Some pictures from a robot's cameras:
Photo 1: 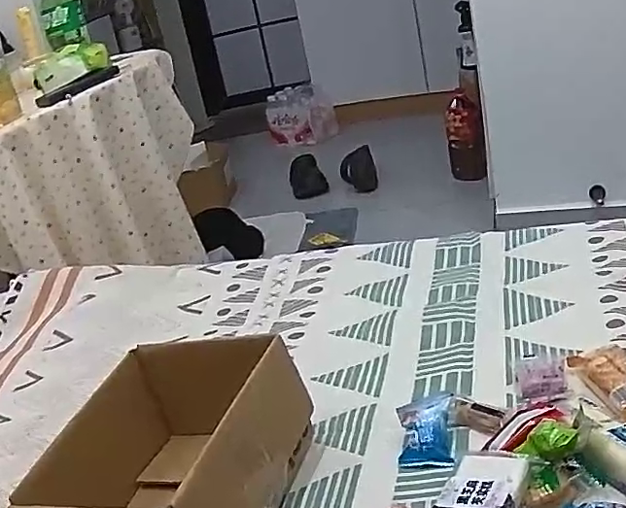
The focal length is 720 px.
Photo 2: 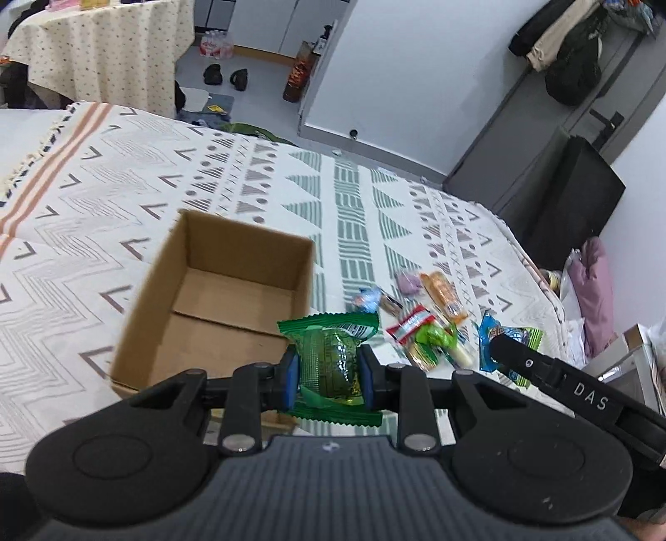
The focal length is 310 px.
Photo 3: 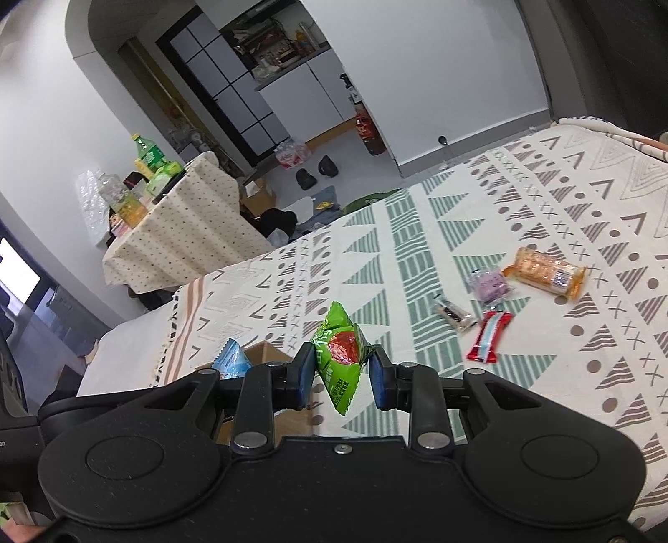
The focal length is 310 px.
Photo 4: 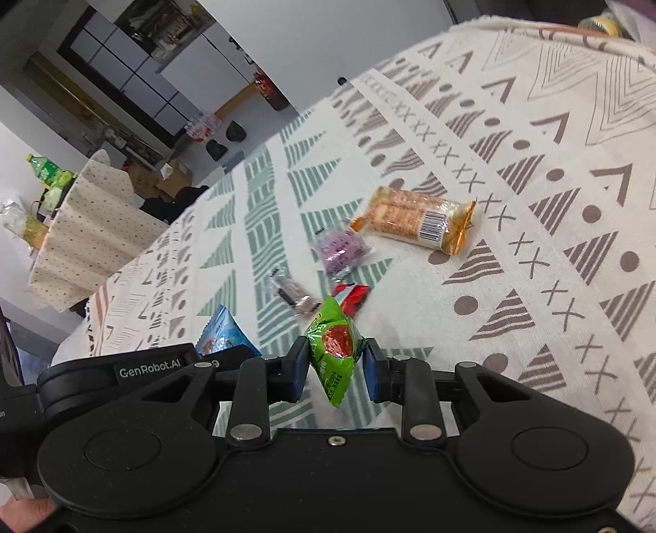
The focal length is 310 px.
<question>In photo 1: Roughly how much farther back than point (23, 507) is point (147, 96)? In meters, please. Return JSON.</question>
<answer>{"value_m": 0.83}</answer>
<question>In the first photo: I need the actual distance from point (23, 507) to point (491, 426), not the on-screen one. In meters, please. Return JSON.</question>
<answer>{"value_m": 0.36}</answer>
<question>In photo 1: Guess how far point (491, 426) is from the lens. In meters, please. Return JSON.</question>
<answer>{"value_m": 0.55}</answer>
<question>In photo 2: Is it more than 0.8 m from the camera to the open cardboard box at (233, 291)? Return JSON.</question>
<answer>{"value": false}</answer>
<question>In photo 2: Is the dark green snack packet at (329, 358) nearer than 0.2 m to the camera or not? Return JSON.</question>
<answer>{"value": true}</answer>
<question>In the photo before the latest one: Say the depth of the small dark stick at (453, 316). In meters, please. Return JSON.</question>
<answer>{"value_m": 0.35}</answer>
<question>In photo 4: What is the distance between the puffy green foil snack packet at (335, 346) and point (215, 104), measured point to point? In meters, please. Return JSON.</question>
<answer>{"value_m": 2.73}</answer>
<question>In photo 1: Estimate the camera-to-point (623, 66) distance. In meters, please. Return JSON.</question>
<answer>{"value_m": 1.59}</answer>
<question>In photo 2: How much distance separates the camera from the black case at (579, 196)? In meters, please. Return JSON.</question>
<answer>{"value_m": 0.63}</answer>
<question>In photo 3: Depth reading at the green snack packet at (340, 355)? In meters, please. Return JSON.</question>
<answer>{"value_m": 0.13}</answer>
